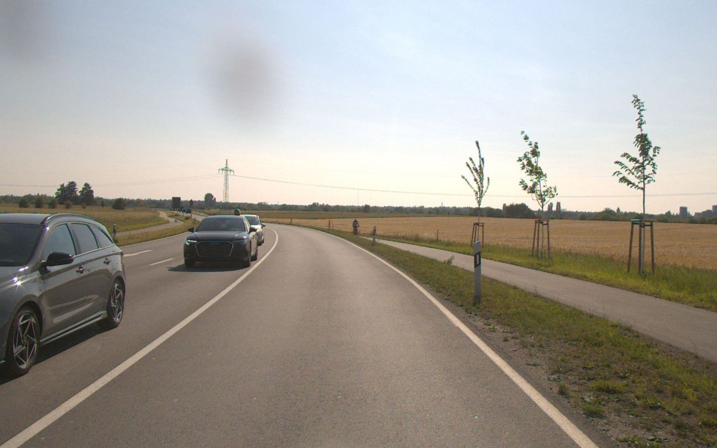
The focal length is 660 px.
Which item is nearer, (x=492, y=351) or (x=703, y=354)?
(x=492, y=351)

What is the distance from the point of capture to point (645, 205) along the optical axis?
70.6 ft

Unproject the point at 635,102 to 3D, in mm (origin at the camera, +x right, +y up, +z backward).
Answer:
(8973, 3745, -21263)

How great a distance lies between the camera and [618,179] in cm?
2245

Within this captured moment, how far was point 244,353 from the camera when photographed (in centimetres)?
727

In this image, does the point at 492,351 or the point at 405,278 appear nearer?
the point at 492,351

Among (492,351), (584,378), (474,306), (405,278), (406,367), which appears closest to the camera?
(584,378)

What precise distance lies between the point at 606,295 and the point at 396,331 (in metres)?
8.15

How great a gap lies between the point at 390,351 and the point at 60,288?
3609 mm

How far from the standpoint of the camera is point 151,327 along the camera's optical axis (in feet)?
28.8

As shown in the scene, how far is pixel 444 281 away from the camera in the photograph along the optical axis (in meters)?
15.0

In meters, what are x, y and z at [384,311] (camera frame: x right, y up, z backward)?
(0.41, -1.32, -10.48)

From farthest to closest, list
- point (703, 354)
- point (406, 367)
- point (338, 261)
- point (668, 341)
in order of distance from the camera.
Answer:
point (338, 261) → point (668, 341) → point (703, 354) → point (406, 367)

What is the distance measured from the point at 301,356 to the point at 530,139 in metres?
27.0

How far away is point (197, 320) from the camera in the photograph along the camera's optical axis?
939cm

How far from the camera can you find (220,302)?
37.6 feet

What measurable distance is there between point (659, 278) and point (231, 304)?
13.8 m

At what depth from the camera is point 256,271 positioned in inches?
700

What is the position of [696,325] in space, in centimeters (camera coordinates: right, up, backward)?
(555, -159, -1083)

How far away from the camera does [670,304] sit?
1375cm

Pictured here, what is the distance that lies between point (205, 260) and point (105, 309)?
34.6ft

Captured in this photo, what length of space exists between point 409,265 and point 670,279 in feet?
24.4

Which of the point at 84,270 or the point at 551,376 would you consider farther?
the point at 84,270
